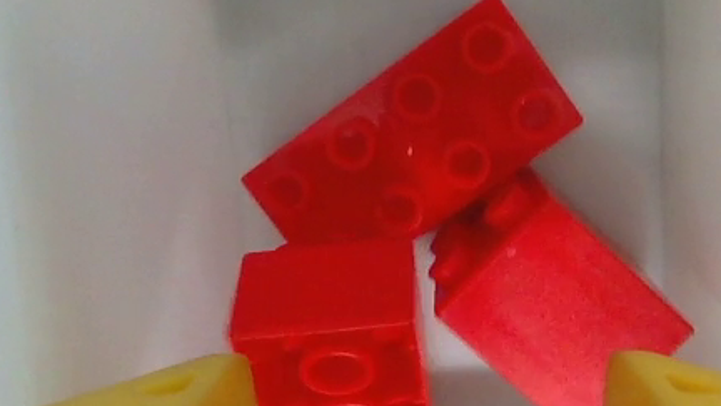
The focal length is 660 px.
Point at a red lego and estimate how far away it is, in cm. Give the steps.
Position in the image: (469, 106)
Edge pixels: (289, 239), (538, 56)
Apparent size = sqrt((538 - 289)^2 + (239 - 56)^2) = 309 px
Actual size ≈ 6.0 cm
Distance = focal length * actual size / apparent size = 660 * 6.0 / 309 = 12.8 cm
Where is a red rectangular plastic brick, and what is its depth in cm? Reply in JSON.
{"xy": [326, 353], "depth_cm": 9.8}
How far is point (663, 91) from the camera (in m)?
0.145
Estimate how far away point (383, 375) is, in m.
0.101
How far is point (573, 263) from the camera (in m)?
0.121
